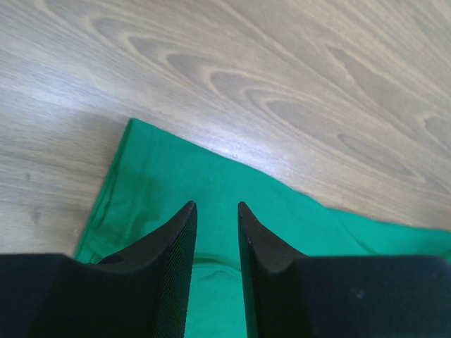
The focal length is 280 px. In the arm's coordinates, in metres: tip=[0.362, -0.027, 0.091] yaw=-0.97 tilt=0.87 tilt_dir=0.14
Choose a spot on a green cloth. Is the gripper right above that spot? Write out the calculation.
Green cloth: at (160, 172)
Where the gripper would land: (175, 186)
Error right in the picture ≈ -0.012 m
Error up in the picture ≈ 0.012 m
Picture right, in the arm's axes = (cos(yaw), sin(yaw)) = (cos(-0.97), sin(-0.97)) = (0.565, -0.825)
Picture up, in the arm's axes = (-sin(yaw), cos(yaw)) = (0.825, 0.565)
Move = error right * picture right + error up * picture up = -0.012 * (0.565, -0.825) + 0.012 * (0.825, 0.565) = (0.003, 0.017) m
Target = tip + move = (0.362, -0.027) + (0.003, 0.017) = (0.365, -0.010) m
Length of the move = sqrt(0.003^2 + 0.017^2) = 0.017 m
Lined up (within 0.02 m)? 0.017 < 0.02, so yes
